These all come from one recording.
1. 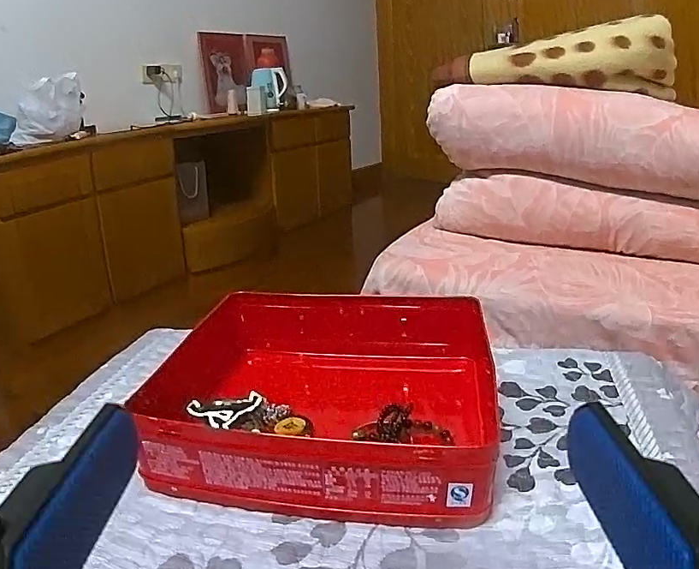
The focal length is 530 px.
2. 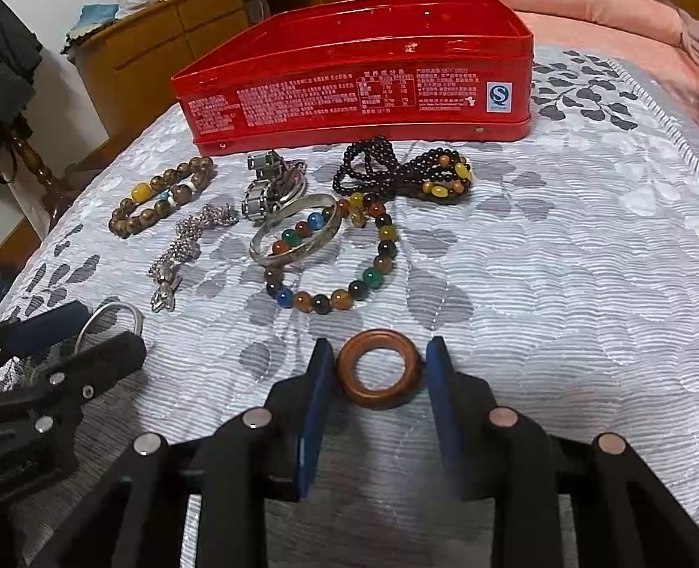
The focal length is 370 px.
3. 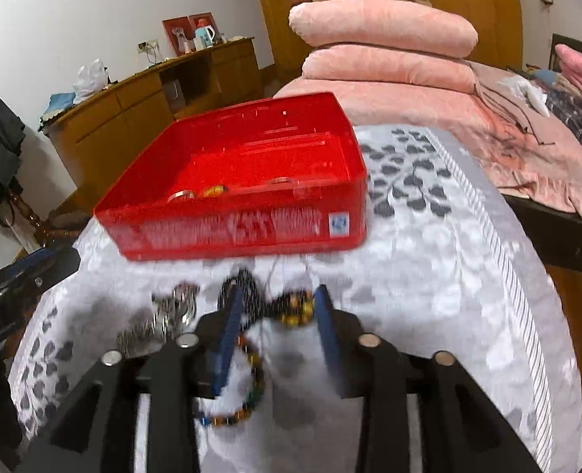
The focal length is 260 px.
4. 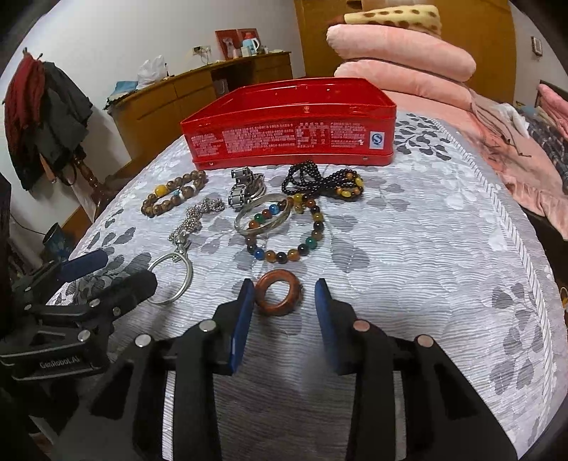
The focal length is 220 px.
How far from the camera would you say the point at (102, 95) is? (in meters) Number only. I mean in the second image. 1.26
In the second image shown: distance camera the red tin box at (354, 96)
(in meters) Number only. 0.20
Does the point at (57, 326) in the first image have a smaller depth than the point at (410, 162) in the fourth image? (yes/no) No.
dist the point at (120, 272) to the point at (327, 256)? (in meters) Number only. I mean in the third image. 0.21
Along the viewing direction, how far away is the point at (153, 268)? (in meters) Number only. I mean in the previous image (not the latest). 0.23
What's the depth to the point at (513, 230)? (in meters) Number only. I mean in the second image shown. 0.15
